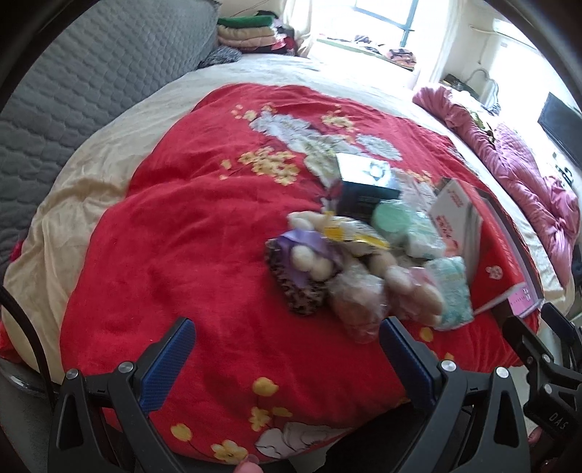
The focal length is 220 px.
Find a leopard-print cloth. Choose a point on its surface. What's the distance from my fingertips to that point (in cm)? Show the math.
Where the fingertips would meet: pixel (288, 312), depth: about 13.1 cm
Leopard-print cloth: pixel (304, 301), depth: about 18.1 cm
Forward = object depth - fingertip depth = 18.1 - 13.1 = 5.0 cm
Right of the fingertips: about 1.3 cm
Down from the fingertips: about 0.4 cm
Distance = sqrt(forward^2 + right^2 + down^2) = sqrt(5.0^2 + 1.3^2 + 0.4^2) = 5.2 cm
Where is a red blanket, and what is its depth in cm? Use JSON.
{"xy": [269, 383], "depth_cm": 15.3}
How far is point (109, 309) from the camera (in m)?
0.160
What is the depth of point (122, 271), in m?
0.183
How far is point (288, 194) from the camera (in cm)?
28.6
